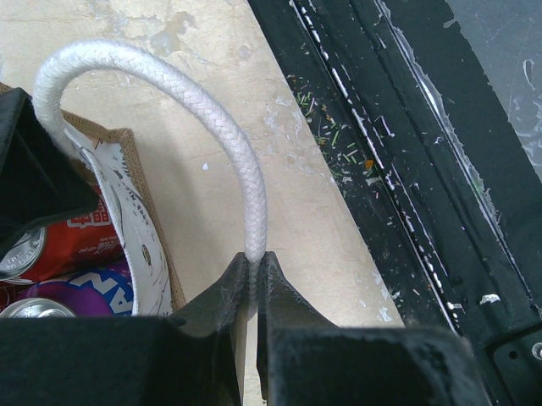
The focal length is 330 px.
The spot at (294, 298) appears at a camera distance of 9.3 centimeters.
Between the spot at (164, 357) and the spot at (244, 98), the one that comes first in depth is the spot at (164, 357).
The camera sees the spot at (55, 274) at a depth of 19.3 centimeters.
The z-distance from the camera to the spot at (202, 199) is 28.9 centimeters.
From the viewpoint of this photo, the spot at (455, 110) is 27.1 centimeters away.
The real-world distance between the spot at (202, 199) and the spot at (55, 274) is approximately 12.6 centimeters.
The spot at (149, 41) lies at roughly 30.2 centimeters from the camera.
